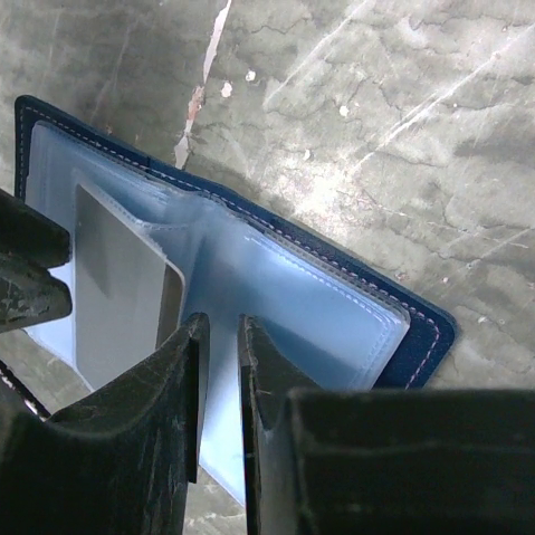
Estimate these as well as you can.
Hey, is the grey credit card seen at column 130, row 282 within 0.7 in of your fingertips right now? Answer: No
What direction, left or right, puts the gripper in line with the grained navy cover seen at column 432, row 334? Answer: Right
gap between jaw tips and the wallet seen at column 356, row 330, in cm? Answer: About 4.1 cm
